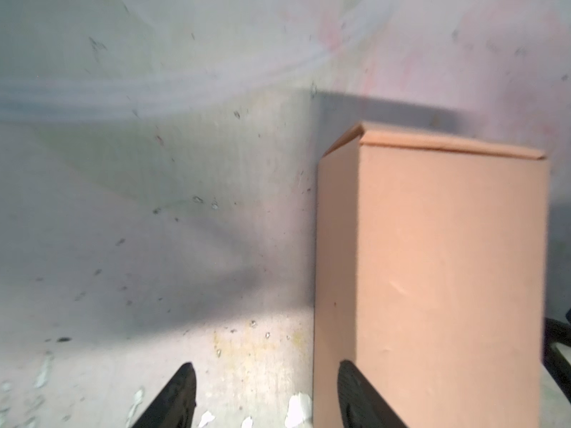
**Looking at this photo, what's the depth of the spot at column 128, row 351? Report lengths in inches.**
4.4 in

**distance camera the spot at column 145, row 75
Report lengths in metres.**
0.124 m

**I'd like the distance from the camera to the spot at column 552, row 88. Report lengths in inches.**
8.0 in

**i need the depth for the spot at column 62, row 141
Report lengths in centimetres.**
11.1 cm

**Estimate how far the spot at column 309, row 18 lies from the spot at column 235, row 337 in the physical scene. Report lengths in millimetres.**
177 mm

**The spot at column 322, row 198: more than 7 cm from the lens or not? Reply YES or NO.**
YES

